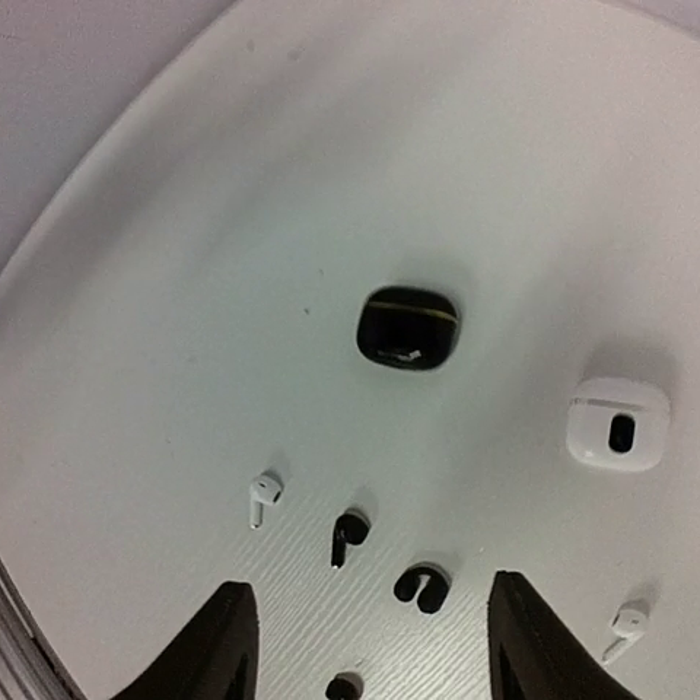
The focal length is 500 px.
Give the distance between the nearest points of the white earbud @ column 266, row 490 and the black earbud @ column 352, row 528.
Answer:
0.04 meters
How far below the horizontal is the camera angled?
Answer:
65 degrees
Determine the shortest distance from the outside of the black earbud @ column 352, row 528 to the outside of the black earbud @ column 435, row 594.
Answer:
0.03 meters
